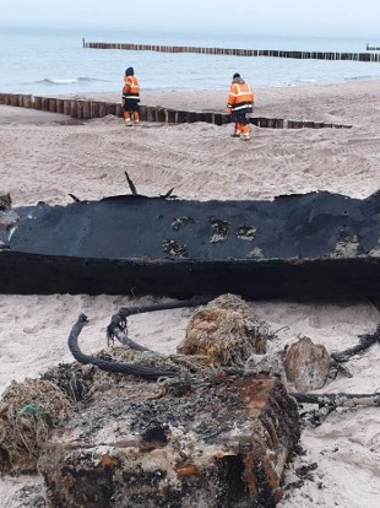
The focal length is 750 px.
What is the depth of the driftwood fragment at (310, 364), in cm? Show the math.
Endpoints: (305, 336), (305, 392)
Real size ≈ 31.1 cm
Apparent size = 392 − 336 = 56 px
Distance = focal length × real size / apparent size = 750 × 31.1 / 56 = 416.5 cm
